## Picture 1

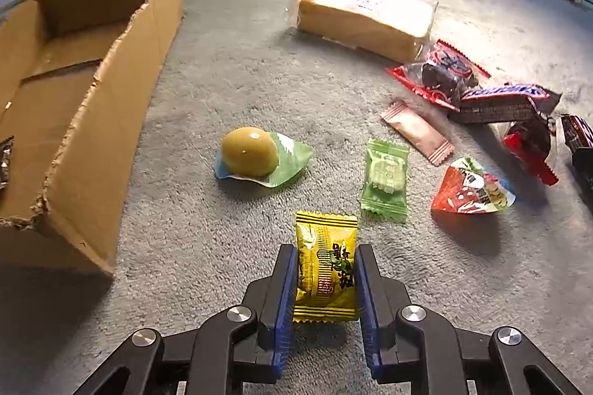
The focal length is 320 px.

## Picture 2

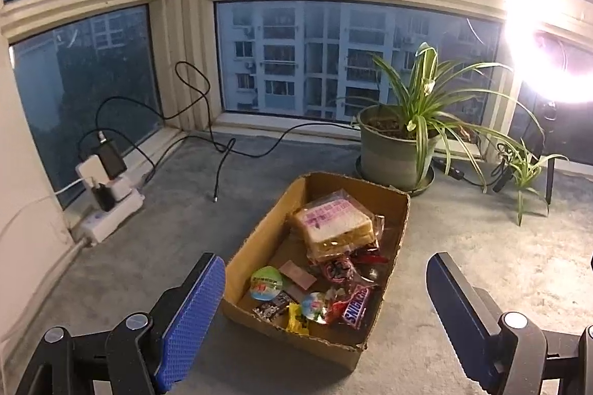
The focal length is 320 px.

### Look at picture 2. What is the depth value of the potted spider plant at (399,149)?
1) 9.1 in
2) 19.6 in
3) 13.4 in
2) 19.6 in

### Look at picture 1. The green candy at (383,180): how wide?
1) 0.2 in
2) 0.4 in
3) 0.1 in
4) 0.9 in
4) 0.9 in

